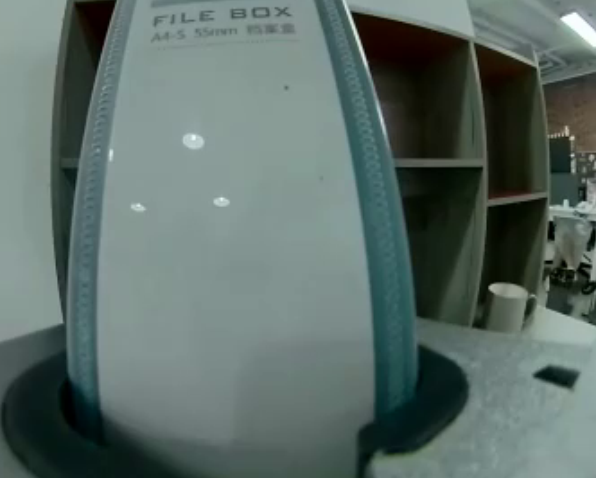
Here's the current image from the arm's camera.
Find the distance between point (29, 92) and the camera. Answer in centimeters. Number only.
26.7
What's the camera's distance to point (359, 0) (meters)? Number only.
0.426
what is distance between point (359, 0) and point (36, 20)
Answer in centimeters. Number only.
63.9
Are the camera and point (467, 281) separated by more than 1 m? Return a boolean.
False
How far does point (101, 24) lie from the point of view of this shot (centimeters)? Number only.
22.4
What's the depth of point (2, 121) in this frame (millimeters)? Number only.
261
